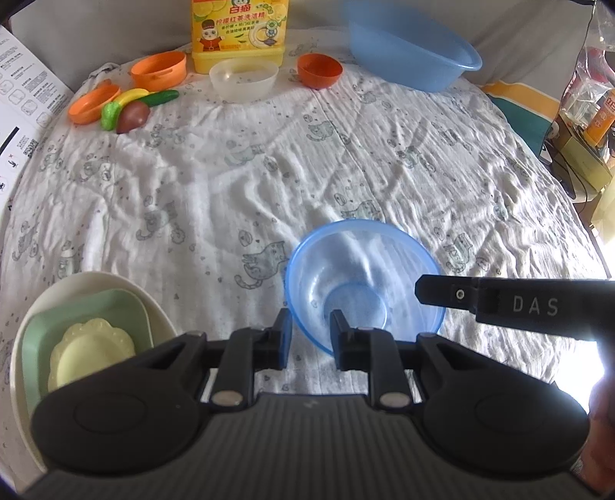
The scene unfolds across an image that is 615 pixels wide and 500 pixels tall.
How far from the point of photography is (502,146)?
0.376 meters

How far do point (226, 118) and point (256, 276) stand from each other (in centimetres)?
21.1

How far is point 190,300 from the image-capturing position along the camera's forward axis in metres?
0.198

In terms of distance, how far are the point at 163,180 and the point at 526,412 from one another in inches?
12.02

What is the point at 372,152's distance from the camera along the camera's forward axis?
0.312 metres

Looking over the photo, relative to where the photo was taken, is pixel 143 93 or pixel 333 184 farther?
pixel 143 93

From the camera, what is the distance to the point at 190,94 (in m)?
0.335

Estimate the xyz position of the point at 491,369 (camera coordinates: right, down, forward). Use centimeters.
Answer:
(5.2, 3.5, 6.4)

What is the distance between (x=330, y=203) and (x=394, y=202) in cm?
6.5

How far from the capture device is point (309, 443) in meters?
0.047

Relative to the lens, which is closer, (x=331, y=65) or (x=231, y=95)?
(x=231, y=95)

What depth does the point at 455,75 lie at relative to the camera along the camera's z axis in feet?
1.221

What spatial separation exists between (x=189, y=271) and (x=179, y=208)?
6.5 cm

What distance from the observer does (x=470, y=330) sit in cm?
21.1

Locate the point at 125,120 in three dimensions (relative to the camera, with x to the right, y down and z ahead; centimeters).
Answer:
(-23.4, -15.9, 28.0)

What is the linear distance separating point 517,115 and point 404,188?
0.482 m

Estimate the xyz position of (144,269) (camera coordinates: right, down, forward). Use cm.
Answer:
(-13.6, 1.8, 20.6)

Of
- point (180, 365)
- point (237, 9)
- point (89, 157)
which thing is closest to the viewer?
point (180, 365)

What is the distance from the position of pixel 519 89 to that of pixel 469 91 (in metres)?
0.166

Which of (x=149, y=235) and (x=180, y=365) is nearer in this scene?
(x=180, y=365)

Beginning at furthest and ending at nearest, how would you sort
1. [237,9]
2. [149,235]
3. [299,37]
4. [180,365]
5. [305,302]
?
[299,37] → [237,9] → [149,235] → [305,302] → [180,365]

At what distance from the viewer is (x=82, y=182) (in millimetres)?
243

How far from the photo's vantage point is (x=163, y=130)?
0.959ft
